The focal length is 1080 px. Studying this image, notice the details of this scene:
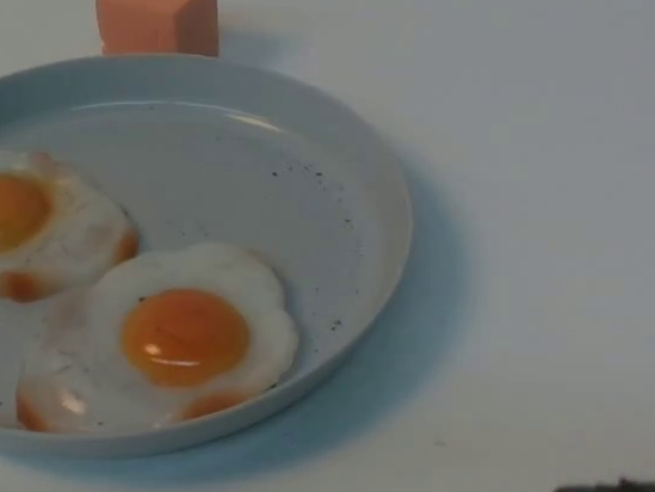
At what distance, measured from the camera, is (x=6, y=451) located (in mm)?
278

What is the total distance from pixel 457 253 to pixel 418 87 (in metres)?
0.096

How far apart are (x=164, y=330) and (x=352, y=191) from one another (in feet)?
0.302

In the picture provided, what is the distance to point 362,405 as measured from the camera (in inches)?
11.85

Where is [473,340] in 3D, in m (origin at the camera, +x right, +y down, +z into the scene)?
(0.042, 0.028, 0.321)

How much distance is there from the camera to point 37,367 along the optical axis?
0.297 metres

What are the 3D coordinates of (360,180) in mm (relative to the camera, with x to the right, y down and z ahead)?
(11, -21, 365)

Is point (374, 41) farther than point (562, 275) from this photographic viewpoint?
Yes

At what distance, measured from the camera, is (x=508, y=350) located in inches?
12.54

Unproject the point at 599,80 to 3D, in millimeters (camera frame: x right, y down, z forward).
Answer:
(100, -61, 425)

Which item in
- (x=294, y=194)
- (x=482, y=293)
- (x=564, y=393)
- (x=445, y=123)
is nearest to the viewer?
(x=564, y=393)

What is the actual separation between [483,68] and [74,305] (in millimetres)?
196

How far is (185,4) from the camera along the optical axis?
1.320 feet

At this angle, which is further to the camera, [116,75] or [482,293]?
[116,75]

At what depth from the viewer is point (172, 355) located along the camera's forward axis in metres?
0.298

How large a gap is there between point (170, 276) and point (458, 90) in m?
0.152

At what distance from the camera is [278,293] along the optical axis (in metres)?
0.322

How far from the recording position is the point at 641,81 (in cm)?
42.4

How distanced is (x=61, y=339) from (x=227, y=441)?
0.058 m

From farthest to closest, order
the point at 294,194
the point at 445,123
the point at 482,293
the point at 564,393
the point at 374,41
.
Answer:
the point at 374,41, the point at 445,123, the point at 294,194, the point at 482,293, the point at 564,393

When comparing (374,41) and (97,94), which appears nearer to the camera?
(97,94)

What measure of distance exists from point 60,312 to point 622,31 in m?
0.259

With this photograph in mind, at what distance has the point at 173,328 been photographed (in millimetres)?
304
